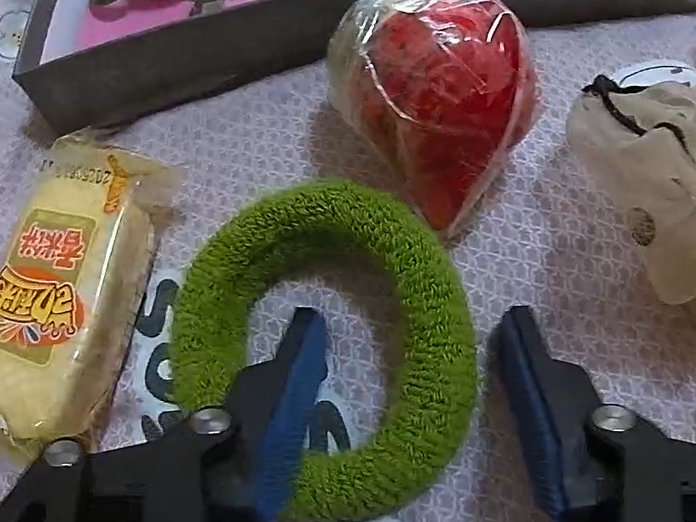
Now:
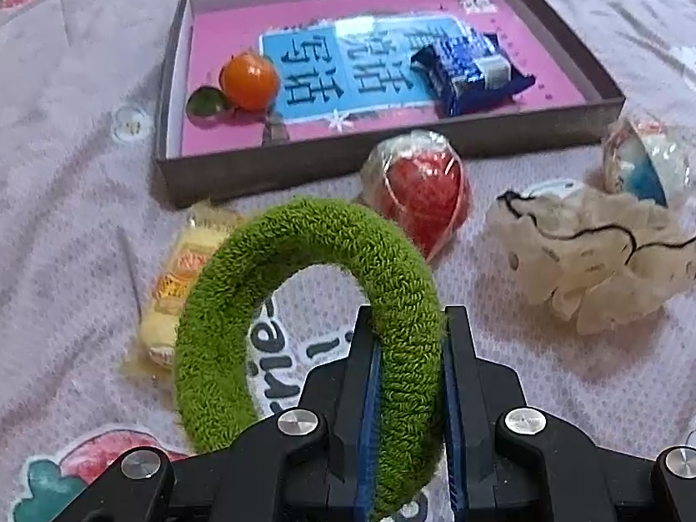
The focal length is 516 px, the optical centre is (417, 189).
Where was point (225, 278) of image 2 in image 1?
moved
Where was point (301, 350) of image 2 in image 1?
hidden
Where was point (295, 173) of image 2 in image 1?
[228, 68]
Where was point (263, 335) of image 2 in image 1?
[162, 374]
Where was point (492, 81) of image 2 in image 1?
out of view
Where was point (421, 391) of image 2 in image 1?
moved
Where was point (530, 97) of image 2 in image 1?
out of view
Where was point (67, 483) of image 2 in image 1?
out of view
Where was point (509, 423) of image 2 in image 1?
on the gripper
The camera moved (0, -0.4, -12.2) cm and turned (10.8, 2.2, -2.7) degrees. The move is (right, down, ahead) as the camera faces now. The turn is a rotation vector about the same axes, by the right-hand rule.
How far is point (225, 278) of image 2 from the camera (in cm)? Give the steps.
Match in image 1: it moved, so can't triangulate
Depth by eye ≈ 12.2 cm
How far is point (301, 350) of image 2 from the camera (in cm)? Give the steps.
Match in image 1: hidden, so can't triangulate
Depth by eye ≈ 22.1 cm
